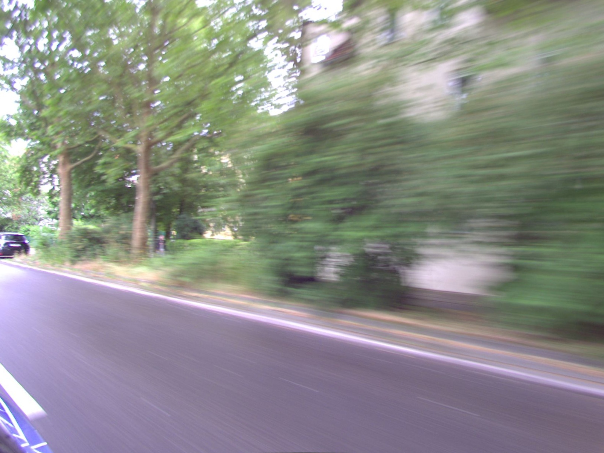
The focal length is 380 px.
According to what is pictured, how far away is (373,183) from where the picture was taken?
519 cm

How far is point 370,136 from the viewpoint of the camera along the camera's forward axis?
4657mm

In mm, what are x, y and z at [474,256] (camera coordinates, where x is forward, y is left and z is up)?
(4176, -1923, -327)

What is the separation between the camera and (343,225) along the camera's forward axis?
557 centimetres

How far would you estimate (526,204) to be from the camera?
3958 mm

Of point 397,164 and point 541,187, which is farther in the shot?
point 397,164

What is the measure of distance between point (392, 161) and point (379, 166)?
1.19 feet

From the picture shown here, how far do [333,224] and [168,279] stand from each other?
4.82 metres

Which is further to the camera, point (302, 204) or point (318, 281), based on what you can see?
point (318, 281)

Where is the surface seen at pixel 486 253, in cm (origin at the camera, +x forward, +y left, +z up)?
(419, -206, -30)

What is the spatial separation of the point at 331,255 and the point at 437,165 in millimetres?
2129

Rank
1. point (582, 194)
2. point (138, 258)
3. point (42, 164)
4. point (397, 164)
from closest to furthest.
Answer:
1. point (582, 194)
2. point (397, 164)
3. point (138, 258)
4. point (42, 164)

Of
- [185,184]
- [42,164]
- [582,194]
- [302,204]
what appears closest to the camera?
[582,194]

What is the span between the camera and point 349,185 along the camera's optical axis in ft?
17.4

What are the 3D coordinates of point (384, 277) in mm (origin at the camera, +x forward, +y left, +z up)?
(6450, -1416, -852)

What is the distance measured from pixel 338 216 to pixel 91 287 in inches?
333

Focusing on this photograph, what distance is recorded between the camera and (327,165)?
5.27m

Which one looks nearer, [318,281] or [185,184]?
[318,281]

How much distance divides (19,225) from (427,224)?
190 ft

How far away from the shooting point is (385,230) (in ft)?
16.6

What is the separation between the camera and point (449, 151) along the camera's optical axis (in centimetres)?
478

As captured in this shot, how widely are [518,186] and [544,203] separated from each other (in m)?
0.31

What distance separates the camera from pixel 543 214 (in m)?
3.93
